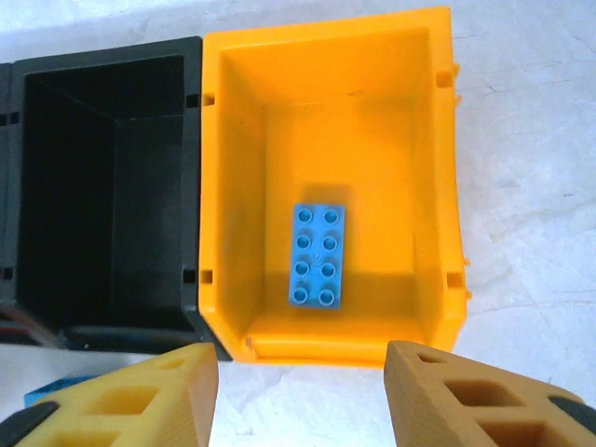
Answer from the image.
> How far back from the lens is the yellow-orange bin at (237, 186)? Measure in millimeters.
205 mm
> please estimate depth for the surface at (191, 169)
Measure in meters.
0.184 m
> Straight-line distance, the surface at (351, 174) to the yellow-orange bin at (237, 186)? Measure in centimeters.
8.0 cm
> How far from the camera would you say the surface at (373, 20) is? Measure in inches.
6.8 in
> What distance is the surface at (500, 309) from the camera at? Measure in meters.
0.222 m
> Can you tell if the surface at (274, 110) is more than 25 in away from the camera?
Nope
